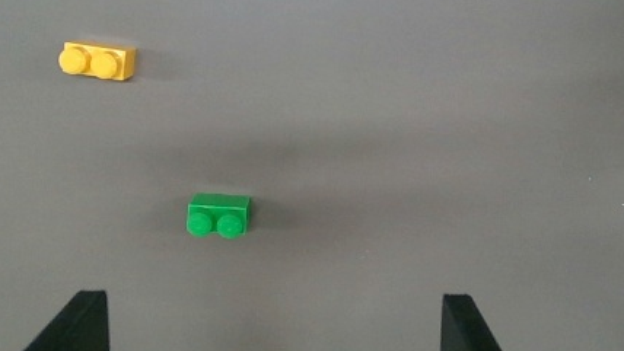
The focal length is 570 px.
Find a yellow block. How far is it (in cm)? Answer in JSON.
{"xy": [110, 63], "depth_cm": 56.7}
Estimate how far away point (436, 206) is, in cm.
65.0
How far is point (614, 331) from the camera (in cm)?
68.3
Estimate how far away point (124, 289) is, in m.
0.66
